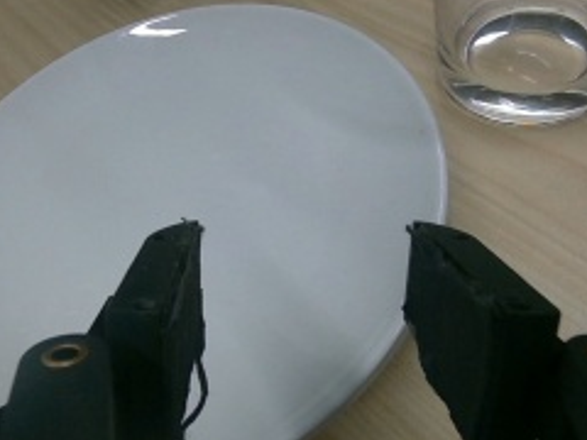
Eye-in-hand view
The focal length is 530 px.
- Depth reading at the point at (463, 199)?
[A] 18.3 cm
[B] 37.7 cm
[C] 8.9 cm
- A
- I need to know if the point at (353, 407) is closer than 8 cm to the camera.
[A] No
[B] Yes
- A
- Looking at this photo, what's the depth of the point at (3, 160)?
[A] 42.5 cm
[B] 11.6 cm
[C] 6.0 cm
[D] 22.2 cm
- D
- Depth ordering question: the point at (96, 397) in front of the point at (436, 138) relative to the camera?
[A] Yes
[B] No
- A
